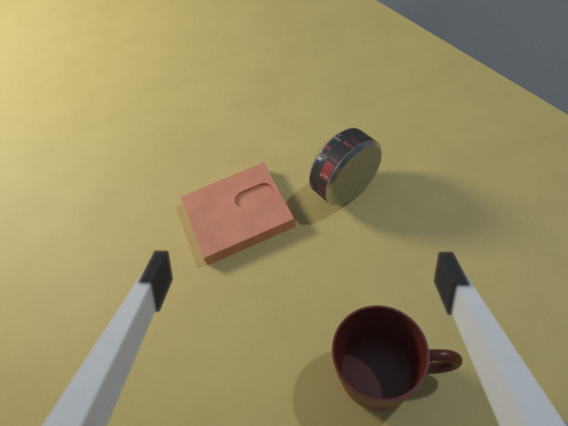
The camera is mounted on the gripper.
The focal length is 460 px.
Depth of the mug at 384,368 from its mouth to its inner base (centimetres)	6.7
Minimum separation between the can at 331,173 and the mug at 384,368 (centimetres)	13.8
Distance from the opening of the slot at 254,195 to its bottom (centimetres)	0.4
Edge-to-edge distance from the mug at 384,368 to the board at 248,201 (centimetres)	14.5
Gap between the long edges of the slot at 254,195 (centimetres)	2.6
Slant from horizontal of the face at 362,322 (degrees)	86
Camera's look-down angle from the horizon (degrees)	56
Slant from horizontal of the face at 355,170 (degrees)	90
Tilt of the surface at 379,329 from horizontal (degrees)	85
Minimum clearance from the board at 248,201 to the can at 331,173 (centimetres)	3.4
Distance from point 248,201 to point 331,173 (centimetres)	11.6
